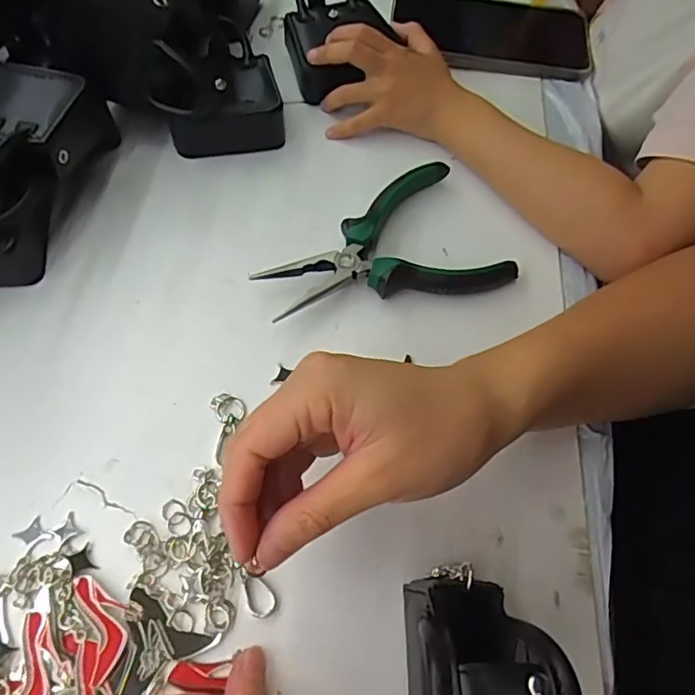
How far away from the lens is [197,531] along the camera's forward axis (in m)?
0.275

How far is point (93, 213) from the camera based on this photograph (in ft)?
1.190

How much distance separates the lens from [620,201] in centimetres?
32.8

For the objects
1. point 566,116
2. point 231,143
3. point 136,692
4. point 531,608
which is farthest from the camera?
point 566,116

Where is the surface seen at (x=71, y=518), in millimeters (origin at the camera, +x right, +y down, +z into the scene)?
(-138, 86, 279)

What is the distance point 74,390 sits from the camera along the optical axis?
309 mm

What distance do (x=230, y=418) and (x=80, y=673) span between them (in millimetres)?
131

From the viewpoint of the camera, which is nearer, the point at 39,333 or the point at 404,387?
the point at 404,387

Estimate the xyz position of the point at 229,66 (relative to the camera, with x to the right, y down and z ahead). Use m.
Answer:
(-0.081, -0.193, 0.382)

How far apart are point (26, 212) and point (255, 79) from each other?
171 millimetres

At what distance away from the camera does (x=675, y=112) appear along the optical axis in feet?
1.113

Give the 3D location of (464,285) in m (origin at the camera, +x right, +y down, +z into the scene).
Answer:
(0.072, -0.038, 0.342)

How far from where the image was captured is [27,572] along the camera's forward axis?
26.6cm

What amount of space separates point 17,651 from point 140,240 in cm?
23.0

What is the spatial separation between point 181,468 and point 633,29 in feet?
1.433

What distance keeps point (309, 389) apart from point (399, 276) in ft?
0.475

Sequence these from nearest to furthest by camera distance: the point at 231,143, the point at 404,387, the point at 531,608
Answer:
the point at 404,387 < the point at 531,608 < the point at 231,143

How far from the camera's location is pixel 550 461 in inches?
12.02

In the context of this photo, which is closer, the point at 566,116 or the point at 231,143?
the point at 231,143

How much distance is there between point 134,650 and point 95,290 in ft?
0.658

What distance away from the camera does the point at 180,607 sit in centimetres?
26.2

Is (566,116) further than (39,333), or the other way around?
(566,116)

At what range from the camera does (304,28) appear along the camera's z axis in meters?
0.402
